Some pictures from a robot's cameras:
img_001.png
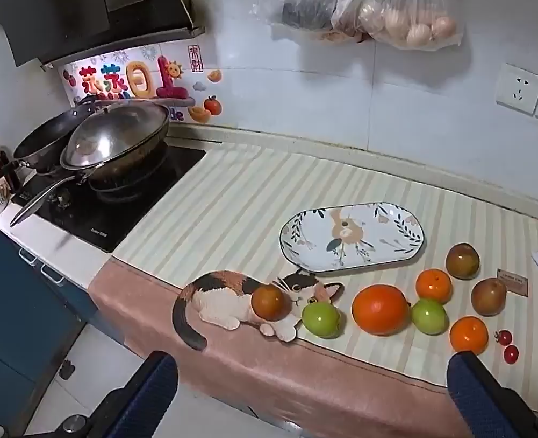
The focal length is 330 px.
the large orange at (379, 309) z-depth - 17.8 in
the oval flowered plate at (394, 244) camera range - 23.7 in
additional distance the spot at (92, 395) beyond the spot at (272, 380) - 29.0 in
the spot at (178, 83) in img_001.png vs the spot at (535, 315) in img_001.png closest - The spot at (535, 315) in img_001.png
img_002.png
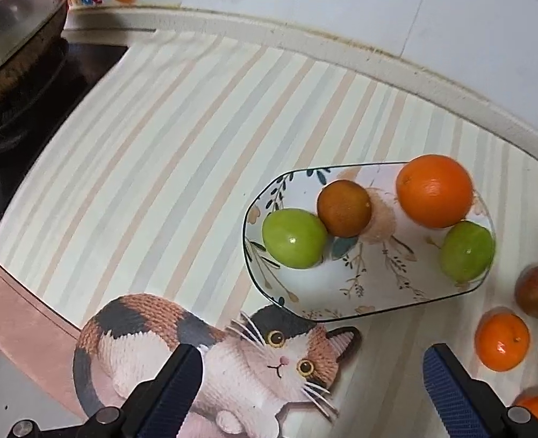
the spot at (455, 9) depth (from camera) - 11.8 in
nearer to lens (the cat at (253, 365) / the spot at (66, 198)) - The cat at (253, 365)
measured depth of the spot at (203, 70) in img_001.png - 32.7 in
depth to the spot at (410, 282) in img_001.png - 21.3 in
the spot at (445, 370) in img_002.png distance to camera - 3.3 in
